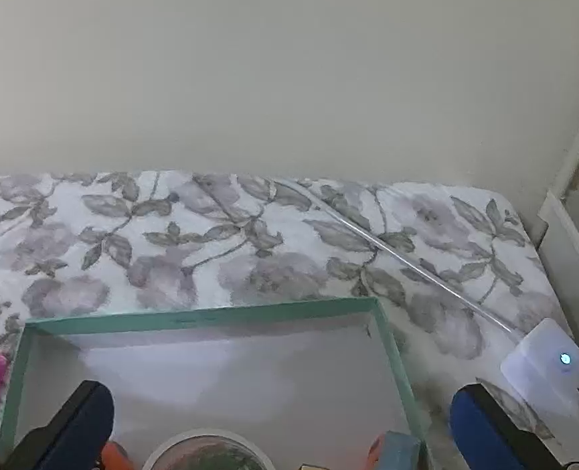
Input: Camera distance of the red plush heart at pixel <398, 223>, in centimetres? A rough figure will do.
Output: not visible
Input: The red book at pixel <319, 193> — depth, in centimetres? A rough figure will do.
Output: not in view
Input: Is a green-edged box visible?
Output: yes
Input: From the viewpoint of this shot, is pixel <395, 139> under 86 cm away?
Output: yes
